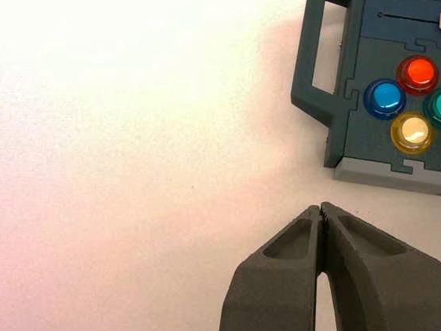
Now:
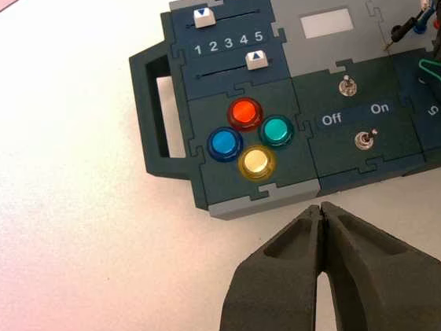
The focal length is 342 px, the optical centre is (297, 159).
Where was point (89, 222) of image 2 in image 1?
[193, 123]
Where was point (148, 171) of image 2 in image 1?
[291, 95]
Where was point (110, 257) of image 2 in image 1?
[201, 167]
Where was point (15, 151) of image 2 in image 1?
[147, 25]
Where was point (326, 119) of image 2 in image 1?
out of view
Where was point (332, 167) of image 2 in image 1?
out of view
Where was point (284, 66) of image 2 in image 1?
out of view
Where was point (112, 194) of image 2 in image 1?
[224, 105]
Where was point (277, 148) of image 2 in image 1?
[440, 125]
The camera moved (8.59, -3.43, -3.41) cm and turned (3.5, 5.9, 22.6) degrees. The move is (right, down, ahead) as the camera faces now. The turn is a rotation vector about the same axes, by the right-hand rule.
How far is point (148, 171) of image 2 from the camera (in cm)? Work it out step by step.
Same point in image 1: (291, 95)
Lens distortion: small
With the camera's turn undone = (291, 95) rotated by (-3.5, -5.9, -22.6) degrees = (236, 129)
Disparity in x = 236 - 148 = 88 px
Pixels from centre = 236 - 297 = -61 px
Depth = (focal length * move right - pixels from centre * move ahead) / disparity = (342 * 8.59 - (-61) * (-3.41)) / 88 = (2937.78 - 208.01) / 88 = 2729.77 / 88 = 31.0 cm
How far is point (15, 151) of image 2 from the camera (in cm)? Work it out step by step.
Same point in image 1: (147, 25)
Lens distortion: too large to triangulate
Depth: about 38.8 cm
